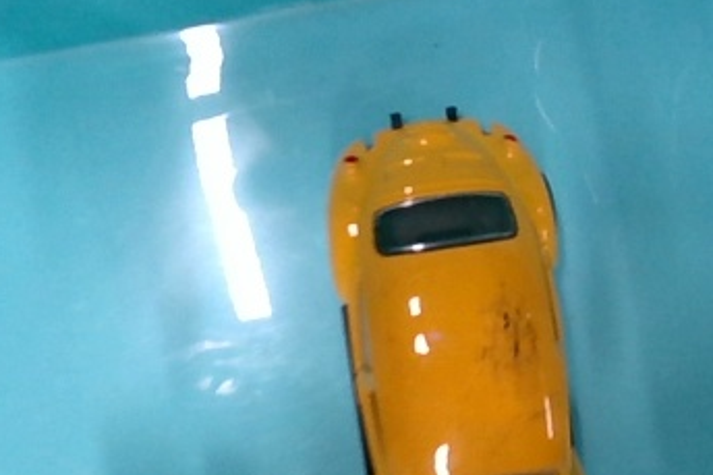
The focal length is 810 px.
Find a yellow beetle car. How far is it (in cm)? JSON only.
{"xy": [444, 218], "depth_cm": 14.8}
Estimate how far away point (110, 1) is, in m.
0.155
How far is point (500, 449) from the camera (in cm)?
14.7
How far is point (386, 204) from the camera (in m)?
0.151
